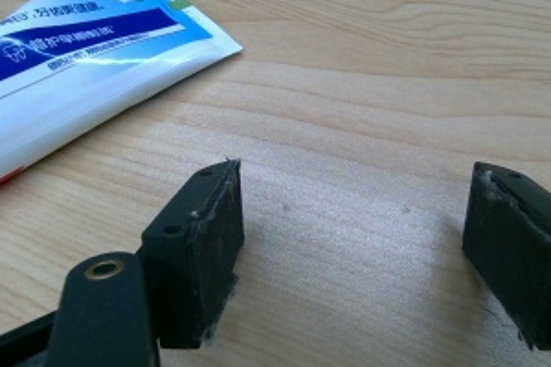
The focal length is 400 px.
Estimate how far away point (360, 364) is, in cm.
9.4
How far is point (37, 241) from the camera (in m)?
0.108
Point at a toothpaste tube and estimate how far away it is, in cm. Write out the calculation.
Location: (44, 59)
Endpoints: (18, 7), (87, 131)
Apparent size = sqrt((87 - 18)**2 + (131 - 7)**2) = 142 px
Physical size ~ 4.1 cm
Depth = focal length * physical size / apparent size = 400 * 4.1 / 142 = 11.5 cm
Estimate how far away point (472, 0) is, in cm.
15.6
